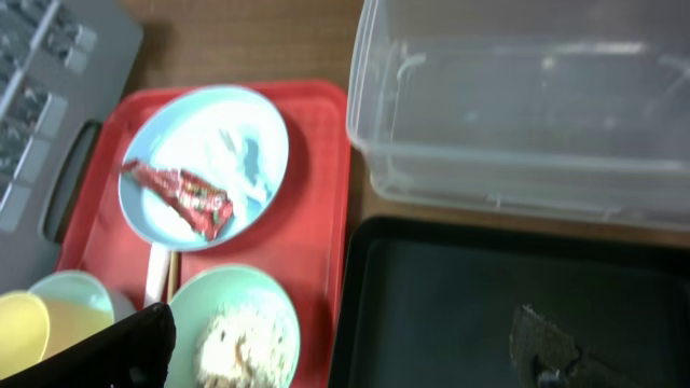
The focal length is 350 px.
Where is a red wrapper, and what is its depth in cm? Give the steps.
Position in the image: (202, 204)
Opposite edges: (167, 203), (191, 173)
Size in pixels = √((191 - 167)² + (203 - 173)²) = 38 px
Physical size ≈ 3.9 cm
Depth = focal length · physical size / size in pixels = 350 · 3.9 / 38 = 35.9 cm
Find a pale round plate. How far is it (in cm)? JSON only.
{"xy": [178, 141], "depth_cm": 39.1}
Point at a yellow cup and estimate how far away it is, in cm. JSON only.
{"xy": [32, 329], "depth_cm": 28.6}
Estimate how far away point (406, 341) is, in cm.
28.4
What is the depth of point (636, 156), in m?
0.30
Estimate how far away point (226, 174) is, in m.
0.36
